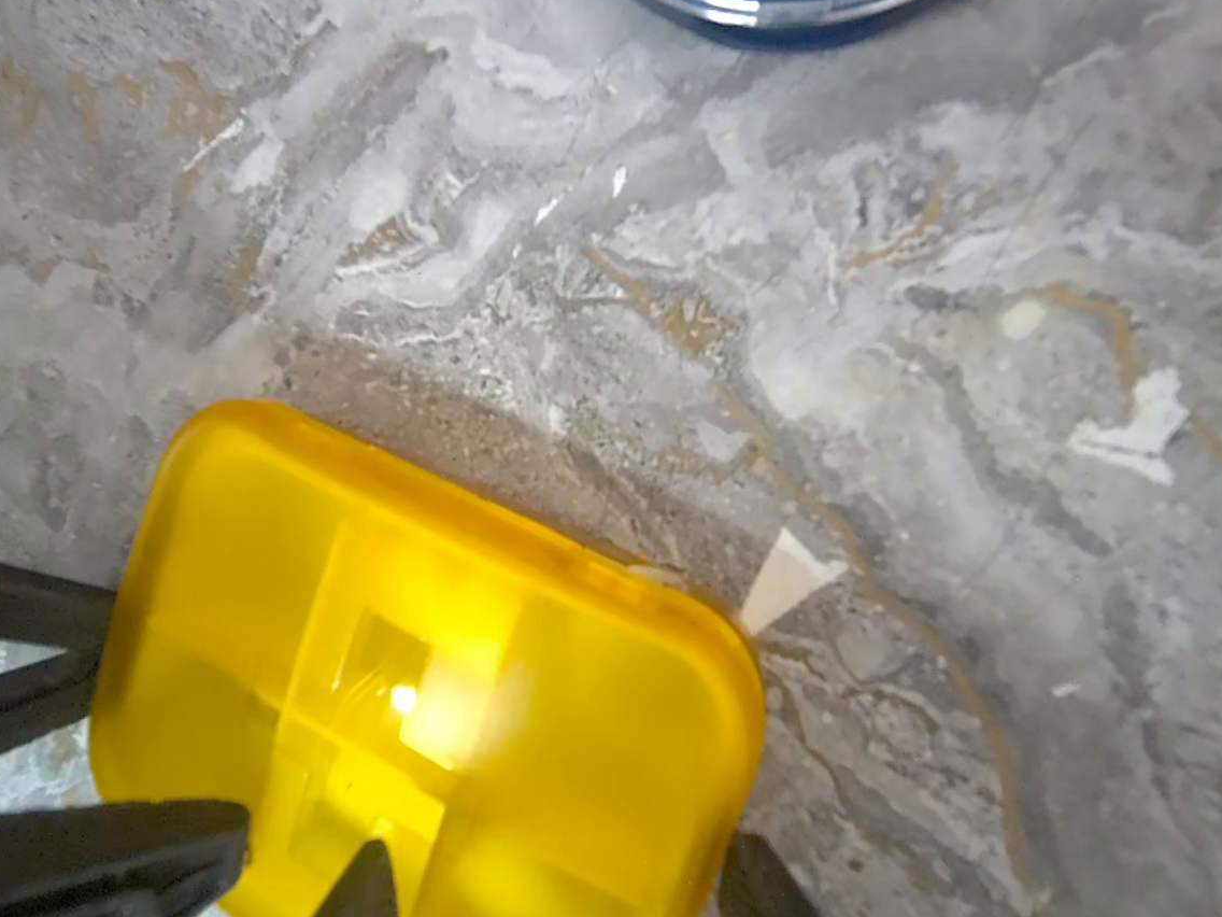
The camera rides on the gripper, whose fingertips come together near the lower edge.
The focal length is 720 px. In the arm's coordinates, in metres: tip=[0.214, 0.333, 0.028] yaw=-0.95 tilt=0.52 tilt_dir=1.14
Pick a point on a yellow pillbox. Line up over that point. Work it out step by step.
Yellow pillbox: pixel (474, 686)
Where the gripper would land: (578, 876)
Error right in the image ~ -0.015 m
Error up in the image ~ 0.023 m
Image right, in the arm's axes = (cos(yaw), sin(yaw)) = (cos(-0.95), sin(-0.95)) = (0.582, -0.813)
Image up, in the arm's axes = (-sin(yaw), cos(yaw)) = (0.813, 0.582)
Move = error right * image right + error up * image up = -0.015 * (0.582, -0.813) + 0.023 * (0.813, 0.582) = (0.010, 0.026) m
New position = tip + move = (0.214, 0.333) + (0.010, 0.026) = (0.224, 0.359) m
Length of the move = sqrt(0.010**2 + 0.026**2) = 0.028 m
Lined up before moving (within 0.02 m)? 0.028 >= 0.02, so no
